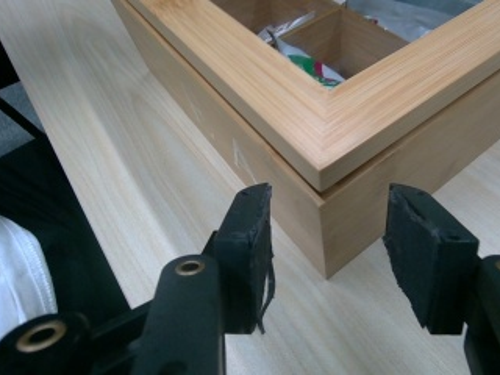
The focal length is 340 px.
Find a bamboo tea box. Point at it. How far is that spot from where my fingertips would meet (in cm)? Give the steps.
Where the fingertips would meet: at (326, 207), depth ≈ 11.2 cm
Bamboo tea box: at (436, 92), depth ≈ 10.8 cm
Ahead = object depth - fingertip depth = 10.8 - 11.2 = -0.4 cm
Right of the fingertips ≈ 3.5 cm
Down from the fingertips ≈ -3.7 cm
Total distance = √(ahead² + right² + down²) = √((-0.4)² + 3.5² + (-3.7)²) = 5.1 cm
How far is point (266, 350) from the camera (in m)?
0.155
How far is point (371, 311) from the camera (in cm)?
16.0
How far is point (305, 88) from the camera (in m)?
0.113
